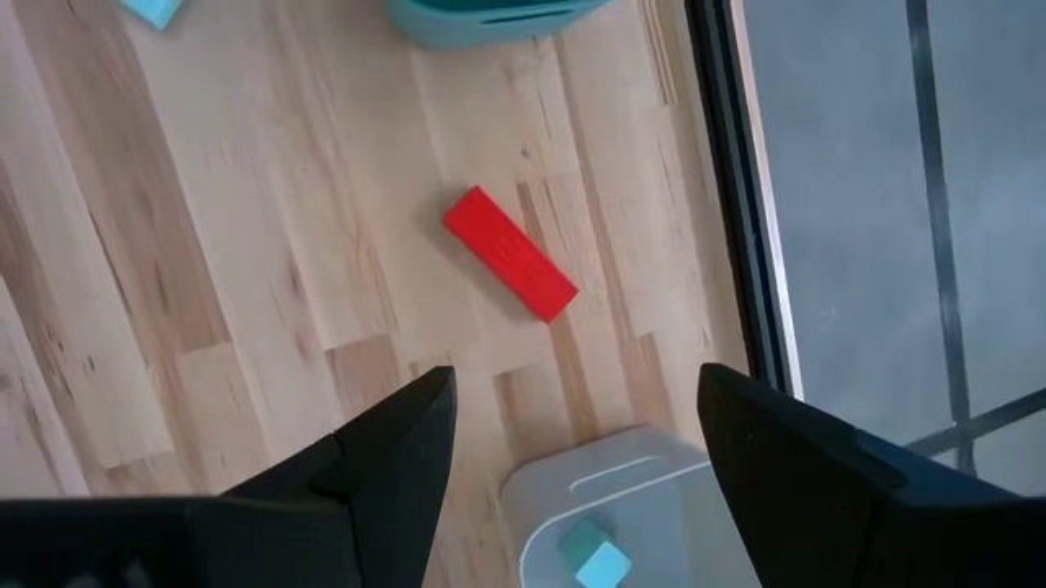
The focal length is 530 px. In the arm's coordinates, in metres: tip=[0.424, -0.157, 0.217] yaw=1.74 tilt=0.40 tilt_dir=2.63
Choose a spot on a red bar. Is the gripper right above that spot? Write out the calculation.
Red bar: pixel (510, 253)
Going straight down, the gripper lands at: (456, 307)
Offset right in the picture: about 0.031 m
Offset up in the picture: about 0.032 m
Picture right, in the arm's axes = (cos(yaw), sin(yaw)) = (cos(1.74), sin(1.74)) = (-0.168, 0.986)
Picture up, in the arm's axes = (-sin(yaw), cos(yaw)) = (-0.986, -0.168)
Move = offset right * picture right + offset up * picture up = 0.031 * (-0.168, 0.986) + 0.032 * (-0.986, -0.168) = (-0.037, 0.025) m
Goal = tip + move = (0.424, -0.157) + (-0.037, 0.025) = (0.387, -0.132) m
Distance to move = sqrt((-0.037)^2 + 0.025^2) = 0.045 m
Lined up (within 0.02 m)? 0.045 >= 0.02, so no
